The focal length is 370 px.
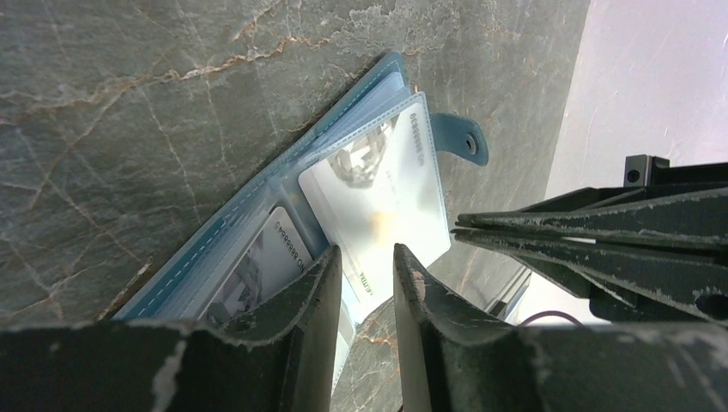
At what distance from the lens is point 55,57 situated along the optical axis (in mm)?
71

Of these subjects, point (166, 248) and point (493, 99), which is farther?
point (493, 99)

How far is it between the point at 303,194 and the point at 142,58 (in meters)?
0.058

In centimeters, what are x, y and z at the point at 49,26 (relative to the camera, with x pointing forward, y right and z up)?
(6.9, -6.0, 3.4)

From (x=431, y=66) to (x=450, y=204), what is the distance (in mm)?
102

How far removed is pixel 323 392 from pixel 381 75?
11.6 cm

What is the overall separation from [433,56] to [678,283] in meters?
0.142

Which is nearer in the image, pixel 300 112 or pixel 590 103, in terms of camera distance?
pixel 300 112

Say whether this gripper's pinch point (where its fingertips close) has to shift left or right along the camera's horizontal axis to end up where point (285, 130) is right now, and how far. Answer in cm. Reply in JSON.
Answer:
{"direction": "left", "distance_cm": 2.6}

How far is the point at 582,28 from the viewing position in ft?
1.696

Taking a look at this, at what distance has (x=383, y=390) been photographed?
0.243m

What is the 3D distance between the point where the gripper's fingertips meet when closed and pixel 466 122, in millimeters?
72

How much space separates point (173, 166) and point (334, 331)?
0.068 metres

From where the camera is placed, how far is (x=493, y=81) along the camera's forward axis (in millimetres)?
270

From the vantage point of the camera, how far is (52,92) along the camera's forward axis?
72 millimetres

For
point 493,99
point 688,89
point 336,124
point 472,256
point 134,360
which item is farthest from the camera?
point 688,89

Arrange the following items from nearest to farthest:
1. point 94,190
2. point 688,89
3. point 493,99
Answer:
point 94,190 → point 493,99 → point 688,89

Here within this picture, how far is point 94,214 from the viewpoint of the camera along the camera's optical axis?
0.271 ft

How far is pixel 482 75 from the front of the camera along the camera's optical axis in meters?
0.251

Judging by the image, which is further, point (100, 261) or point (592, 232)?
point (592, 232)

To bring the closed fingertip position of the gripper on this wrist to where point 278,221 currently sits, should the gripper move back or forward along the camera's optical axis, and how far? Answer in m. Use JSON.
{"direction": "back", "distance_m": 0.033}

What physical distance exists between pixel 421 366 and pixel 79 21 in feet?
0.306

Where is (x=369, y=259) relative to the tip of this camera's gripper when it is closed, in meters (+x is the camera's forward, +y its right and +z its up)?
(0.011, 0.002, -0.004)

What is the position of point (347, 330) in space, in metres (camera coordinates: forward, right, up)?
(0.165, -0.010, -0.055)

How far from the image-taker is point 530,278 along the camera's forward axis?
0.680 m

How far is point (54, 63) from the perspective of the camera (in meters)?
0.071

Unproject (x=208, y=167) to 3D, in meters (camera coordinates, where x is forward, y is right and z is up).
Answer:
(0.103, -0.045, 0.011)
